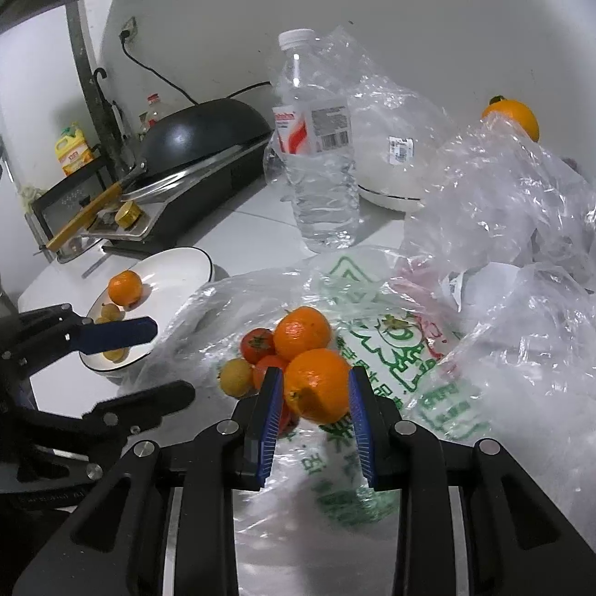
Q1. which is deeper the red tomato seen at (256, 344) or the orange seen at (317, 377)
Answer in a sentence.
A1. Given the red tomato seen at (256, 344) and the orange seen at (317, 377), the farther one from the lens is the red tomato.

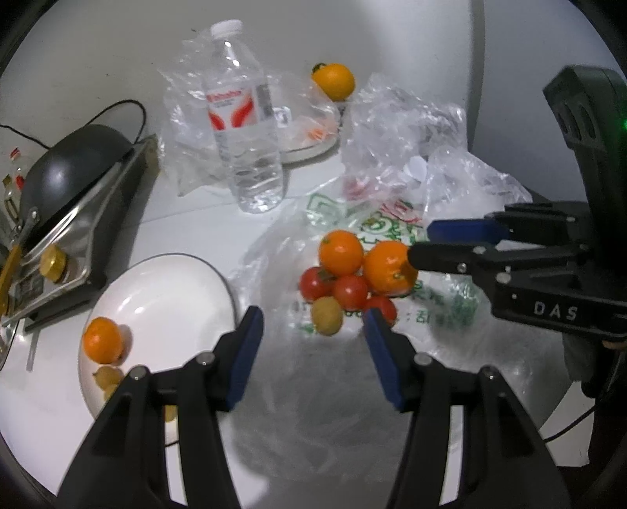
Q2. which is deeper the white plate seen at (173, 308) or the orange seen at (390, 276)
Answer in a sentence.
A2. Given the white plate seen at (173, 308) and the orange seen at (390, 276), the farther one from the lens is the white plate.

